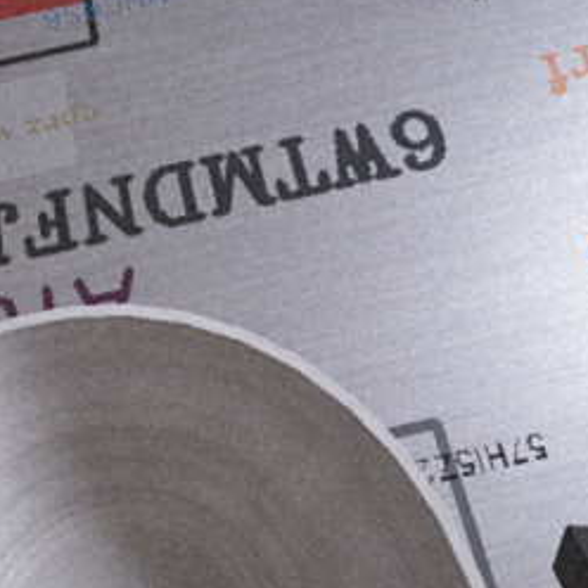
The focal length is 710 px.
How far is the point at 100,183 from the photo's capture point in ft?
0.833

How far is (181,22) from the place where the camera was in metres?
0.277

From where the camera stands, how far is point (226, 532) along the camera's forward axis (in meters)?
0.215

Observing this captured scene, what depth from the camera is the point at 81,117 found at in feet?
0.860

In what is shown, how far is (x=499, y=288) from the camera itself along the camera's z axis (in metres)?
0.249

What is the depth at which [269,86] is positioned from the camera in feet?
0.884

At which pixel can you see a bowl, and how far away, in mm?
[150,541], 214 mm
